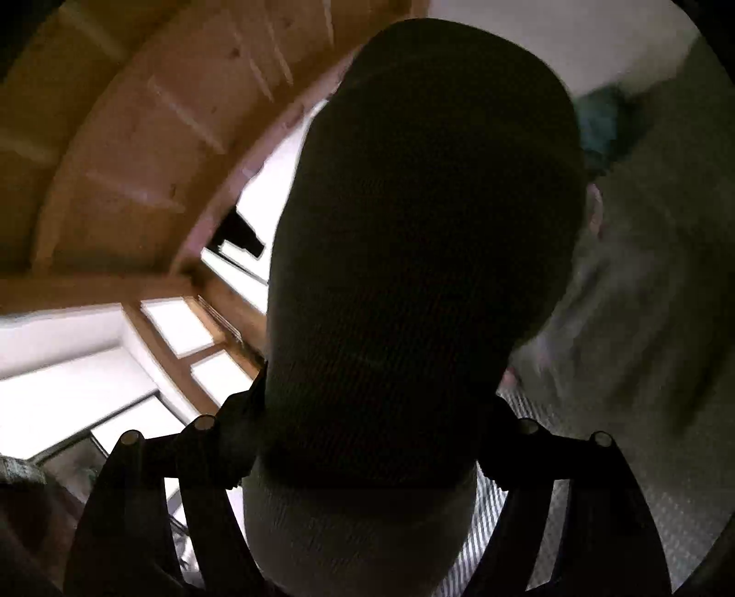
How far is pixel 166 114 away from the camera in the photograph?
1.065 feet

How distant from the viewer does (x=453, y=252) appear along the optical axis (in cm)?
7.3

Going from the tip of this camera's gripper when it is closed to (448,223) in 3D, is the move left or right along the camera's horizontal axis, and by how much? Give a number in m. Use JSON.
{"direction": "right", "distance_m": 0.021}

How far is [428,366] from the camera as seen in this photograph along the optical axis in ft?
0.239

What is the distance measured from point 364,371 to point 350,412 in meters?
0.013

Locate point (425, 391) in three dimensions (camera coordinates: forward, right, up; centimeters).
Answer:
(7.3, 1.5, -2.6)

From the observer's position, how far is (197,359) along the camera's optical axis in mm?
552

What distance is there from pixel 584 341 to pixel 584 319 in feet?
0.106

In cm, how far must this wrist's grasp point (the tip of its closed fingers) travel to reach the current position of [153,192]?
60.0

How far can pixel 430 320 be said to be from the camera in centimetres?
7.3

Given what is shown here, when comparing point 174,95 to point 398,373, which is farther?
point 174,95

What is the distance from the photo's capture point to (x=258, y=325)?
2.488 feet

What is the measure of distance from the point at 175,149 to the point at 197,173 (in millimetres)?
125

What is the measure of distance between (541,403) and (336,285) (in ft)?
1.821

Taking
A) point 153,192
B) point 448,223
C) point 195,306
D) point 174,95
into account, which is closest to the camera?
point 448,223

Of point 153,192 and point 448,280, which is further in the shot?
point 153,192

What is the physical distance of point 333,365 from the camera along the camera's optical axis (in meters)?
0.076

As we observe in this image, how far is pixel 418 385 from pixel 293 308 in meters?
0.042

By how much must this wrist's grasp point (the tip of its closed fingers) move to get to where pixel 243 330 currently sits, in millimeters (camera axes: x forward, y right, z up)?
(631, -366, -61)

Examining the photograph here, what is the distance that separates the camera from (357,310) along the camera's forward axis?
2.95 inches

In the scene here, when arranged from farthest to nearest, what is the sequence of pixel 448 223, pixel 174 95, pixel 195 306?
pixel 195 306
pixel 174 95
pixel 448 223

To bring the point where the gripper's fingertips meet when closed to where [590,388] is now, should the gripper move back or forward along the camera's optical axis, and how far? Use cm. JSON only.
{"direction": "forward", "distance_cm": 14.5}

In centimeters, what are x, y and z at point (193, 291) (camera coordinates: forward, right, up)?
(72.1, -52.1, 1.7)

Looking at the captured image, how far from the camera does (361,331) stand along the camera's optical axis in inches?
2.93

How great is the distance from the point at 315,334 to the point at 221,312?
807 millimetres

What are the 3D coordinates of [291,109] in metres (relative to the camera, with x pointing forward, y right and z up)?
(0.629, -0.214, 0.519)

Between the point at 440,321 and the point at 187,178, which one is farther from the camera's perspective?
the point at 187,178
